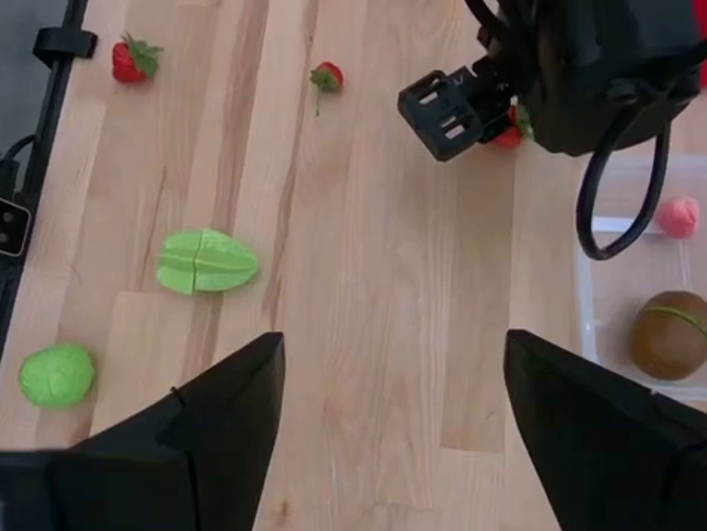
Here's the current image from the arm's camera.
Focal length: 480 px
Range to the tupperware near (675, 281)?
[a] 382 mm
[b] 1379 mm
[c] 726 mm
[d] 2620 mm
[a]
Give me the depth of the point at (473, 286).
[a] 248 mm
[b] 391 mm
[b]
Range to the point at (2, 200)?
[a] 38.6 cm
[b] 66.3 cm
[a]
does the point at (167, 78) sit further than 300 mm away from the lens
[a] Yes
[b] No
[a]
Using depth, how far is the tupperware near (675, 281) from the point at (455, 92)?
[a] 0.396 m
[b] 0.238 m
[b]
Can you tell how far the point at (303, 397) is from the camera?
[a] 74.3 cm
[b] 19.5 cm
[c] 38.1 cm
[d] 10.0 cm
[c]
